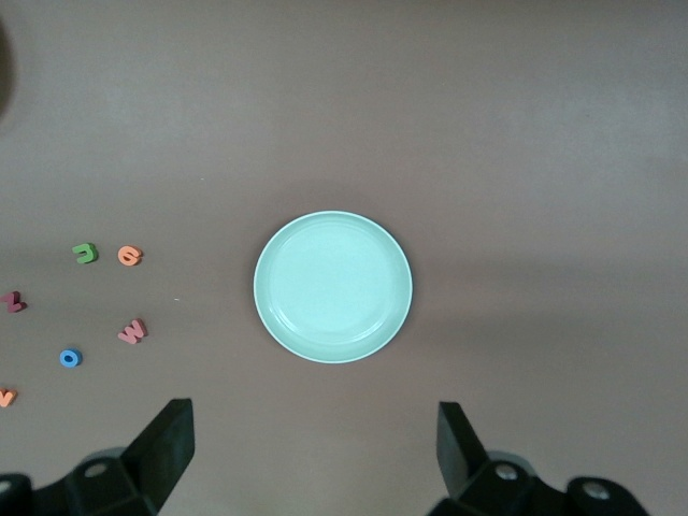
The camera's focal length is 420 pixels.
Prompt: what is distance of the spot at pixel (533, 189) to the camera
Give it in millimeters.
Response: around 518 mm

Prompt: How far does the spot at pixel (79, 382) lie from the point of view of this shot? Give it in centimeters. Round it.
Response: around 58 cm

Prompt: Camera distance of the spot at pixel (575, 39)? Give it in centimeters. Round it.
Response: around 48 cm

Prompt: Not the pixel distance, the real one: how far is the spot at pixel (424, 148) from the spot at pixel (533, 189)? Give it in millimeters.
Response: around 148 mm

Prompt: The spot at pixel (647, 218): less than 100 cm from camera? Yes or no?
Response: yes

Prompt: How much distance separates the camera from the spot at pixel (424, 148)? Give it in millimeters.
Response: around 509 mm

